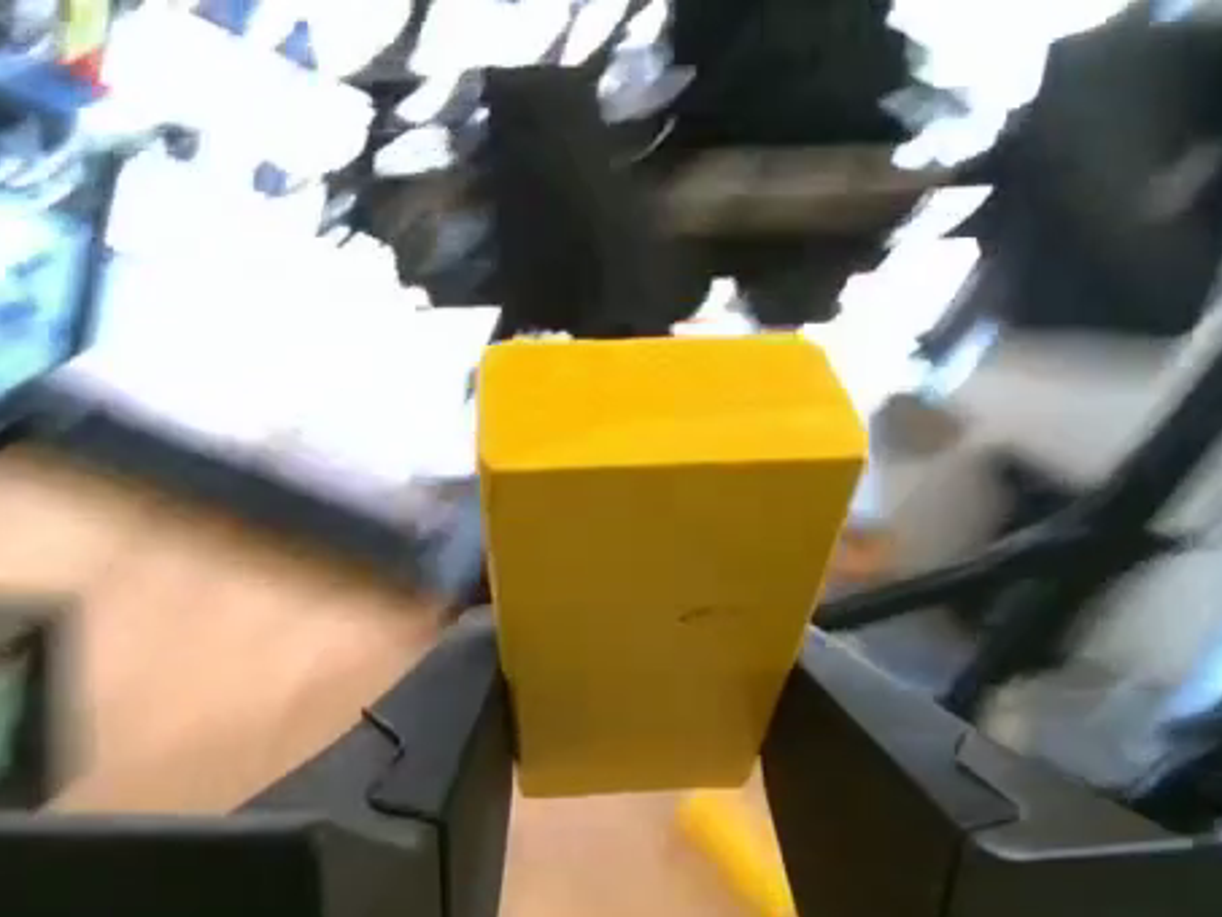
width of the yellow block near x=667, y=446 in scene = 3 cm.
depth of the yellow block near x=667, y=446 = 7 cm.
